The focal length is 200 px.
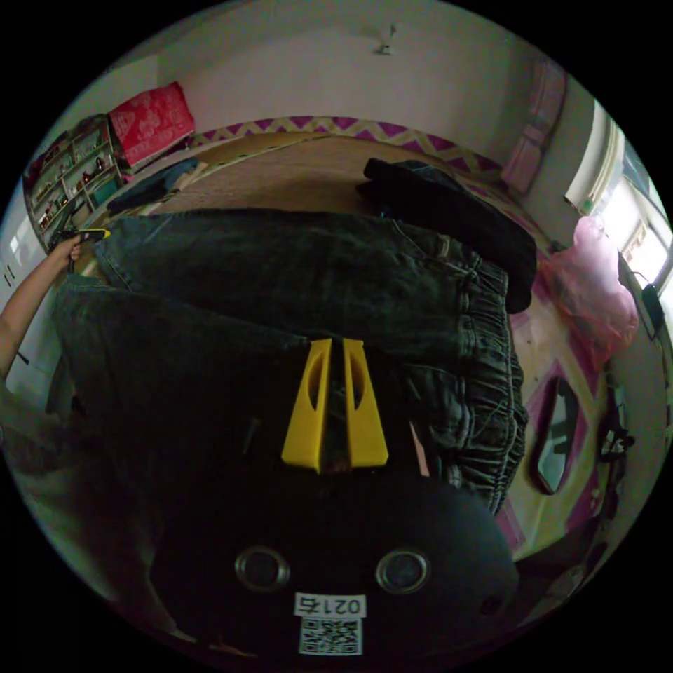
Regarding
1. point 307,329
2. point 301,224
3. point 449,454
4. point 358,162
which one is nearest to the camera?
point 449,454

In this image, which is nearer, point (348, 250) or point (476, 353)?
point (476, 353)

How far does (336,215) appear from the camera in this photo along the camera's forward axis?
398 mm

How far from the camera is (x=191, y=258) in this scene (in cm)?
34.9

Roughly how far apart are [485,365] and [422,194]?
0.381 meters

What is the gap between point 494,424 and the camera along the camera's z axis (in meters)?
0.186

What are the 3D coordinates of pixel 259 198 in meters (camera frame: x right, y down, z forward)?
(-0.231, -0.416, 0.464)

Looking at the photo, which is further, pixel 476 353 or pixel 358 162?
pixel 358 162

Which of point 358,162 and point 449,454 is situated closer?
point 449,454

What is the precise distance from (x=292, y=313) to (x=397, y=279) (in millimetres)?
183

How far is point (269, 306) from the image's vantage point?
30.1 cm

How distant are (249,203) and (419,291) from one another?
0.508 metres

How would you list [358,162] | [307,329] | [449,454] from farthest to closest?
[358,162], [307,329], [449,454]

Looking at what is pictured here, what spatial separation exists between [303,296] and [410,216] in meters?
0.311

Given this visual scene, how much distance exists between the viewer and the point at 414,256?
34.4 centimetres

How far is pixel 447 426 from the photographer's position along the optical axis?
190 mm

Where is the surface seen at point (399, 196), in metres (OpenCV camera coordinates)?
(0.143, -0.337, 0.379)

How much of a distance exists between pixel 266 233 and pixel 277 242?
4.7 centimetres

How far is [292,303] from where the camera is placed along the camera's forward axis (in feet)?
0.997

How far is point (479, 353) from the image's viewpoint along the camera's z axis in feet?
0.778

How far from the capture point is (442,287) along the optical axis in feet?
1.029

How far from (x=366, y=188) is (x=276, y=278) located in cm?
38.6

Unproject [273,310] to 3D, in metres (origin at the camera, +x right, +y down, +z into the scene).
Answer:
(-0.101, -0.048, 0.298)
